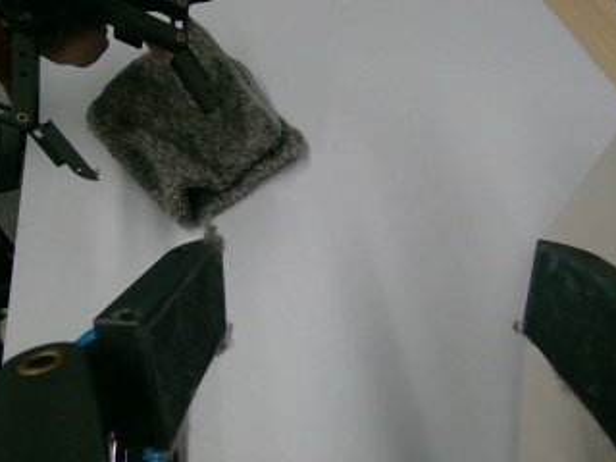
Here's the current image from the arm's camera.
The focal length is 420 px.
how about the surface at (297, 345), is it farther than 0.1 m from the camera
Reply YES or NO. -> YES.
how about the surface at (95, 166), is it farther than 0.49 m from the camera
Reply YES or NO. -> NO.
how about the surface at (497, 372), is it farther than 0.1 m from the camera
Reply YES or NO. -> YES.
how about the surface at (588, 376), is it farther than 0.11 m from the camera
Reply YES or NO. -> NO.
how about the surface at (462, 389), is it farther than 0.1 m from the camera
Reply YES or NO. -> YES.
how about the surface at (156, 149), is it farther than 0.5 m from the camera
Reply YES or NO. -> NO.
